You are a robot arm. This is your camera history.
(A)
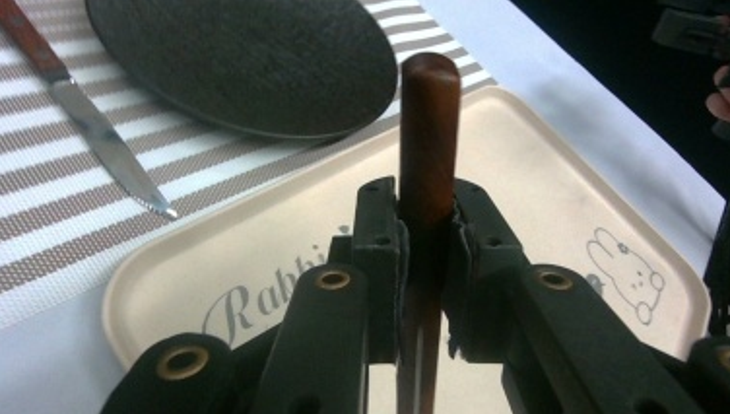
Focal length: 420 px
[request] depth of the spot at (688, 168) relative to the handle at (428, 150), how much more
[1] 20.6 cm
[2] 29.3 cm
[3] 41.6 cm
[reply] [3]
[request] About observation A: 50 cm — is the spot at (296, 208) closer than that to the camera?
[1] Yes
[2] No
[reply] [1]
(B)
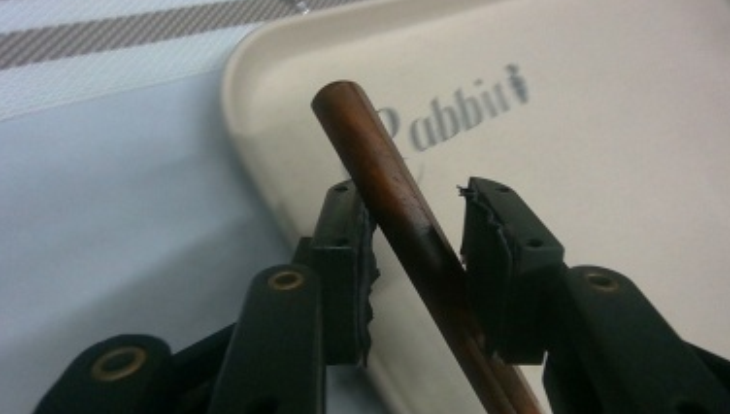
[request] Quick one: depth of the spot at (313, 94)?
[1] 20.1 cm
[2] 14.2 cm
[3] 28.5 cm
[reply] [2]
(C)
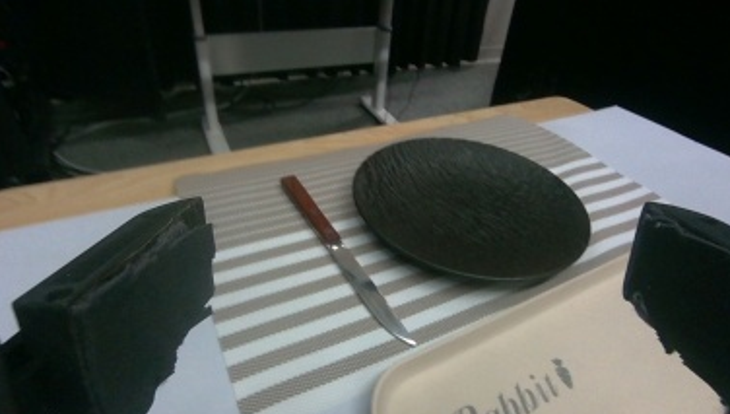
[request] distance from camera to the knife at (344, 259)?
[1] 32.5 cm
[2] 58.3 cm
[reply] [1]
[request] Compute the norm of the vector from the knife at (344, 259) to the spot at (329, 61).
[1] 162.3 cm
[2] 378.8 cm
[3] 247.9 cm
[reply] [1]
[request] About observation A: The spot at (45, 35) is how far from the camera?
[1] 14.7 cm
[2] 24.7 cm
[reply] [2]
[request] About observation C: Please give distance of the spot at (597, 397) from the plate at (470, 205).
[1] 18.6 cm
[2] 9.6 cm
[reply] [1]
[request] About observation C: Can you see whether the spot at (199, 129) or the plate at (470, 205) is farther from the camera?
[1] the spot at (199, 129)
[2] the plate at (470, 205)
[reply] [1]
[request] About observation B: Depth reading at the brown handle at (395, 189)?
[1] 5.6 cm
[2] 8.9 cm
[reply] [2]
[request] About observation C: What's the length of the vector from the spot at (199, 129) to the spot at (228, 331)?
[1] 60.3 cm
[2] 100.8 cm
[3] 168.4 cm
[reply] [3]
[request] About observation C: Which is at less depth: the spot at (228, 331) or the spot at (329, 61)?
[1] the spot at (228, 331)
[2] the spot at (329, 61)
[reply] [1]
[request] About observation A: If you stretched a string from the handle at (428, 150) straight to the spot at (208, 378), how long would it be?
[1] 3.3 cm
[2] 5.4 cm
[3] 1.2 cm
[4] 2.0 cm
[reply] [2]
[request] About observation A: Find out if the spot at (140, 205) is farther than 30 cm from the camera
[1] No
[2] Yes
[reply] [1]
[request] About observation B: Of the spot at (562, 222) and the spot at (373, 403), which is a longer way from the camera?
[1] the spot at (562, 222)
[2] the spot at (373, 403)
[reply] [1]
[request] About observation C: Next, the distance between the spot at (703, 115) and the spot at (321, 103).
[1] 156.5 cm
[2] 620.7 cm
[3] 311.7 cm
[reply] [1]
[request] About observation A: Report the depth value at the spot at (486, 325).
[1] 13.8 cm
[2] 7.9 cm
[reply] [2]
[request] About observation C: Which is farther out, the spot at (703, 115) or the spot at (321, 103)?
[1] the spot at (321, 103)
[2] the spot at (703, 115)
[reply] [1]
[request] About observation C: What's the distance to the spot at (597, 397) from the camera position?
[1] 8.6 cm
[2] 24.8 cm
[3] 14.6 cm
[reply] [2]
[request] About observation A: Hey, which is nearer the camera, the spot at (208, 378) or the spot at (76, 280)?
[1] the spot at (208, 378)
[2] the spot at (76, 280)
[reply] [1]
